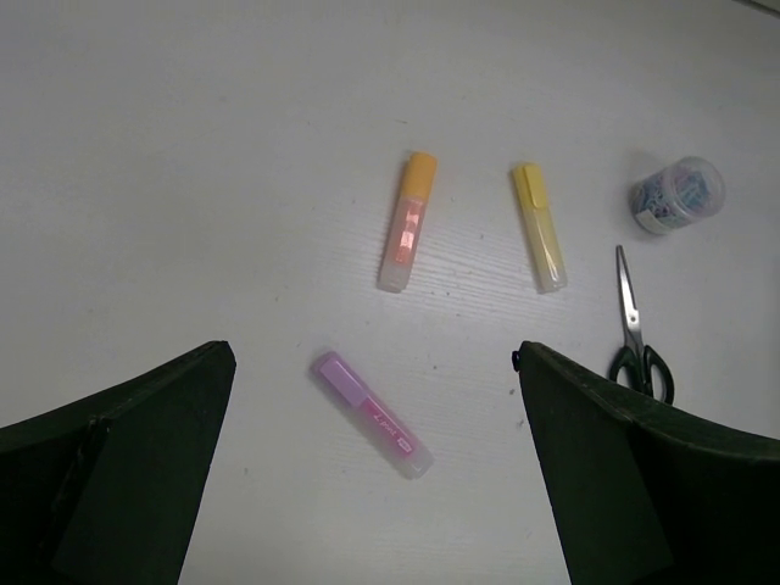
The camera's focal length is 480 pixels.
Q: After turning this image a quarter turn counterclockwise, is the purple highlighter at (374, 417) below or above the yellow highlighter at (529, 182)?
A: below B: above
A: A: below
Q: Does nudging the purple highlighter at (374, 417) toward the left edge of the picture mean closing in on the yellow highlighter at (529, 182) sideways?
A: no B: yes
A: A: no
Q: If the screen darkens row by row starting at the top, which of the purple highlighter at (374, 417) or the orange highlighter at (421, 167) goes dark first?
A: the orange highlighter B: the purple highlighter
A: A: the orange highlighter
